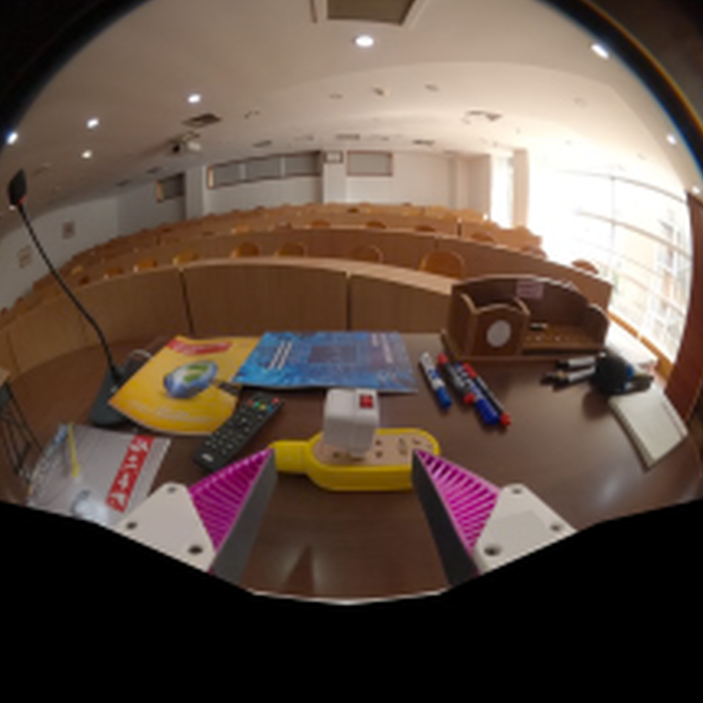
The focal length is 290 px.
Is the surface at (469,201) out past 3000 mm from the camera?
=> yes
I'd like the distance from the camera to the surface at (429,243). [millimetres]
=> 2555
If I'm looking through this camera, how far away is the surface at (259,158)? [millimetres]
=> 5553
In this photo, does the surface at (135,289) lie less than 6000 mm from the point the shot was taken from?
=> yes
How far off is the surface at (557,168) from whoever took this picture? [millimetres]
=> 3350
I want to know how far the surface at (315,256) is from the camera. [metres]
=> 3.050
